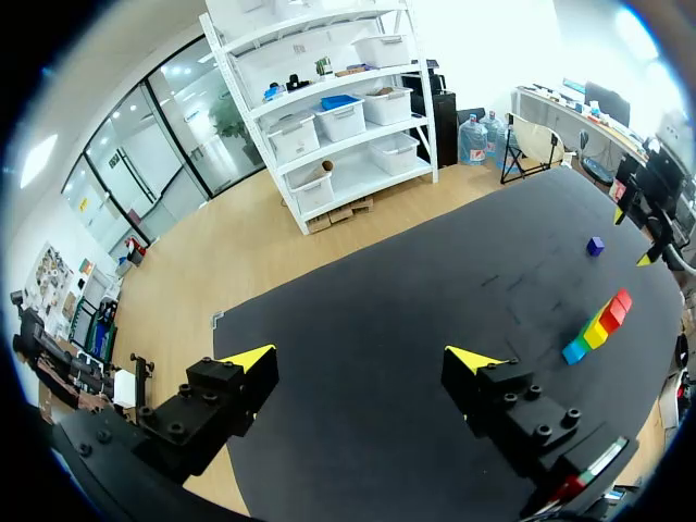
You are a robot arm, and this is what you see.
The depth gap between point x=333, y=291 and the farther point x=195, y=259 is one hundred forty-three centimetres.
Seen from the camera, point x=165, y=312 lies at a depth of one hundred forty-nine centimetres.
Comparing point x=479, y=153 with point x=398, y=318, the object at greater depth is point x=479, y=153.
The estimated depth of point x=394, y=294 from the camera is thirty-eight centimetres.
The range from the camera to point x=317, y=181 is one hundred thirty-six centimetres.
